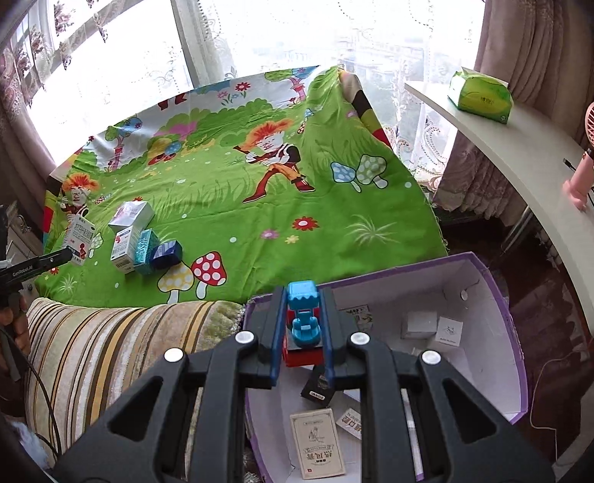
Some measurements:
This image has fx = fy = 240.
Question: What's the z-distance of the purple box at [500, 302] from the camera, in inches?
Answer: around 8.1 in

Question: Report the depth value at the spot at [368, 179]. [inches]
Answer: around 13.8 in

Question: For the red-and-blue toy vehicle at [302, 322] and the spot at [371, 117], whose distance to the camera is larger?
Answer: the spot at [371, 117]

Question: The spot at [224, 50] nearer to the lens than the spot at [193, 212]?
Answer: nope

